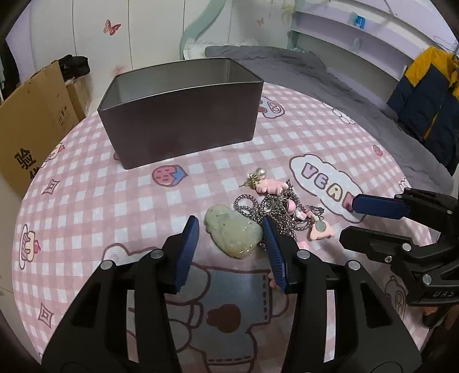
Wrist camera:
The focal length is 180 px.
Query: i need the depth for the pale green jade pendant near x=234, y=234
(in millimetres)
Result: 113 millimetres
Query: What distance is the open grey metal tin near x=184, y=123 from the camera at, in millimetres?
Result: 140 millimetres
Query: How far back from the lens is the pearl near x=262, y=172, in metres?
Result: 0.150 metres
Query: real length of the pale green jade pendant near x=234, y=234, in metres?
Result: 0.041 metres
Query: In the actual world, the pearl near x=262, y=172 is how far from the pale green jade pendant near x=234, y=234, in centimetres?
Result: 6.1 centimetres
